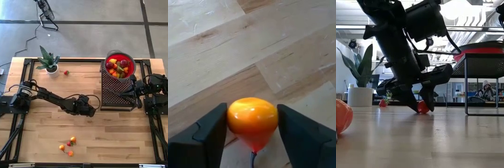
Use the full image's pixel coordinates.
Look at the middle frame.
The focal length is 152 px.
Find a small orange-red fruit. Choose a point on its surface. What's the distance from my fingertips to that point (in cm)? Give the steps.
Where the fingertips would meet: pixel (251, 111), depth ≈ 11.0 cm
Small orange-red fruit: pixel (252, 120), depth ≈ 8.5 cm
Ahead = object depth - fingertip depth = 8.5 - 11.0 = -2.5 cm
Right of the fingertips ≈ -0.2 cm
Down from the fingertips ≈ 0.1 cm
Total distance = sqrt(ahead^2 + right^2 + down^2) = sqrt((-2.5)^2 + (-0.2)^2 + 0.1^2) = 2.5 cm
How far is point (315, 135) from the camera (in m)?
0.061
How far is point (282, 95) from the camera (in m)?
0.118
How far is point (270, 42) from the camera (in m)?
0.128
